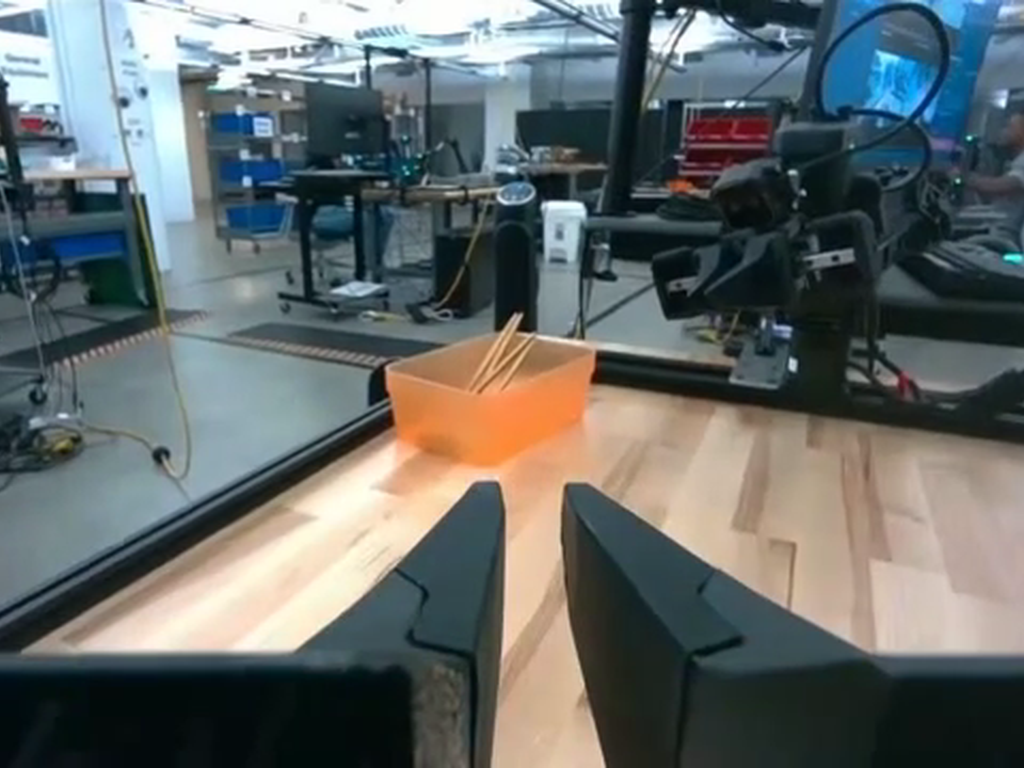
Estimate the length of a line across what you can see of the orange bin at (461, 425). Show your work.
Real size ≈ 18.8 cm
Opposite edges: (391, 400), (585, 400)
Size in the image = 585 − 391 = 194 px
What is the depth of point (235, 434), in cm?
286.2
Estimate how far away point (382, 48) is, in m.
5.386
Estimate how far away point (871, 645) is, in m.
0.366
